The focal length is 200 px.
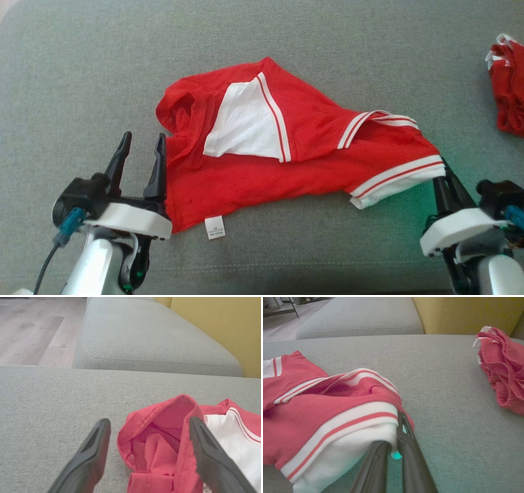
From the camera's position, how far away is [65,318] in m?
2.191

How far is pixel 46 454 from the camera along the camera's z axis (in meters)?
0.218

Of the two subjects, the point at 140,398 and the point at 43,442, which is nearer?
the point at 43,442

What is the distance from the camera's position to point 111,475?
0.654 feet

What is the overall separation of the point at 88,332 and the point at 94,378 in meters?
0.399

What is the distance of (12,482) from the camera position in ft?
0.618

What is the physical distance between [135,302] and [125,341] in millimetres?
743

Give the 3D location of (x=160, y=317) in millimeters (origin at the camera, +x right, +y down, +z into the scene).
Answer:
(145, -370, 965)

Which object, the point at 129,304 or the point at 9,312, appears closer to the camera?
the point at 129,304

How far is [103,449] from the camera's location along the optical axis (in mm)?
88

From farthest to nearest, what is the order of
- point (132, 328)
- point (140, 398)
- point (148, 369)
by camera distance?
1. point (132, 328)
2. point (148, 369)
3. point (140, 398)

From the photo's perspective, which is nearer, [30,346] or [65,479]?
[65,479]

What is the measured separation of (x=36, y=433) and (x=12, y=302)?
9.677ft

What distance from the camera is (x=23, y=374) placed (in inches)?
15.07

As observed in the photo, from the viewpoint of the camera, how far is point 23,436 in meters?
0.239

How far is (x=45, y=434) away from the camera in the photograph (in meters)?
0.243

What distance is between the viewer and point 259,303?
2.166 feet

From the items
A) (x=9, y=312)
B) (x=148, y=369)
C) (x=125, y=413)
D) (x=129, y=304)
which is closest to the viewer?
(x=125, y=413)

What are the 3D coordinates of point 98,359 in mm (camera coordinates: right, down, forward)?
(-88, -100, 577)

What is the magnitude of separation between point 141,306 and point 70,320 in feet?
4.093

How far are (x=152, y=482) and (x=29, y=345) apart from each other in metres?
1.565

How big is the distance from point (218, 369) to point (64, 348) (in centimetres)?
118.1

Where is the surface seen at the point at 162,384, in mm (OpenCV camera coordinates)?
(62, -20, 374)
